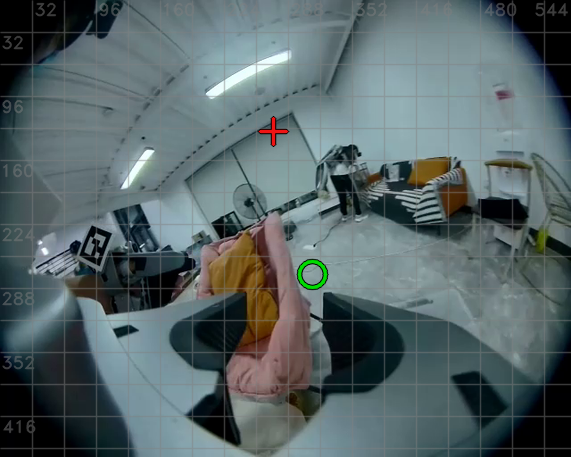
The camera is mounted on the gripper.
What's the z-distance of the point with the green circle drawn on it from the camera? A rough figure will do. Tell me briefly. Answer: 1.5 m.
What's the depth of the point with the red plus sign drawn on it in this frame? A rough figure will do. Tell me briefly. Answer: It's roughly 2.9 m from the lens.
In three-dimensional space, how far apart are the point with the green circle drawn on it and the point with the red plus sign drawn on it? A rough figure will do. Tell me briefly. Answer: About 3.2 m, straight-line.
